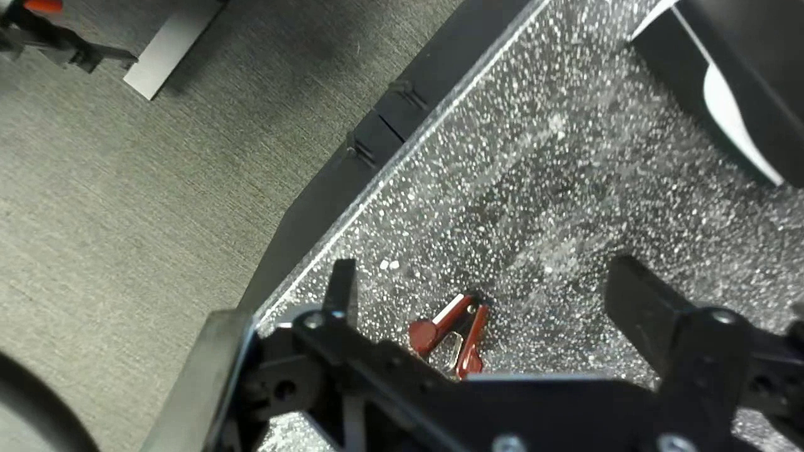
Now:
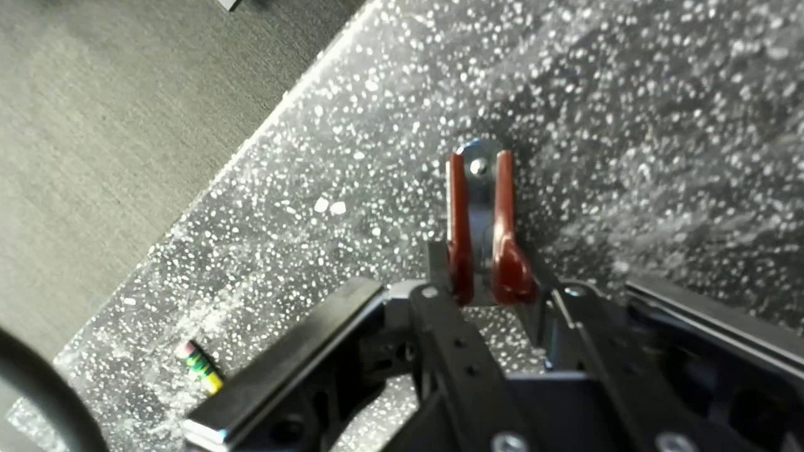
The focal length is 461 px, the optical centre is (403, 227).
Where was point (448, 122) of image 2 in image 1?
[453, 210]
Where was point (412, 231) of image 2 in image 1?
[438, 270]
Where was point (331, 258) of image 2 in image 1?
[392, 295]
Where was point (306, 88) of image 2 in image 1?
[375, 202]
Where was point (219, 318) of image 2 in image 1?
hidden
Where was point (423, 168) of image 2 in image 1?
[442, 235]
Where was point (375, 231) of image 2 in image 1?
[417, 274]
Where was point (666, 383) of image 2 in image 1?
on the gripper
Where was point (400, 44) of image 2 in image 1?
[425, 175]
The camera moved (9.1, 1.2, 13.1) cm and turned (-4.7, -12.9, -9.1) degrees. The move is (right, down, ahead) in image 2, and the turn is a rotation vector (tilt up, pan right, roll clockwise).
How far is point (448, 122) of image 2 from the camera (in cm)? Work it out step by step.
Same point in image 1: (453, 210)
Lens distortion: small
Without the rotation = (453, 210) rotated by (4.7, 12.9, 9.1) degrees = (568, 187)
Parallax in x = 568 − 448 = 120 px
Pixels from centre = 568 − 403 = 165 px
Depth = (focal length × move right − pixels from centre × move ahead) ÷ parallax = (461 × 9.1 − 165 × 13.1) ÷ 120 = (4195.1 − 2161.5) ÷ 120 = 2033.6 ÷ 120 = 16.9 cm
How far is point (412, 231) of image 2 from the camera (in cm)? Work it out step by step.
Same point in image 1: (438, 270)
Lens distortion: small
Without the rotation = (438, 270) rotated by (4.7, 12.9, 9.1) degrees = (541, 247)
Parallax in x = 541 − 412 = 129 px
Pixels from centre = 541 − 403 = 138 px
Depth = (focal length × move right − pixels from centre × move ahead) ÷ parallax = (461 × 9.1 − 138 × 13.1) ÷ 129 = (4195.1 − 1807.8) ÷ 129 = 2387.3 ÷ 129 = 18.5 cm
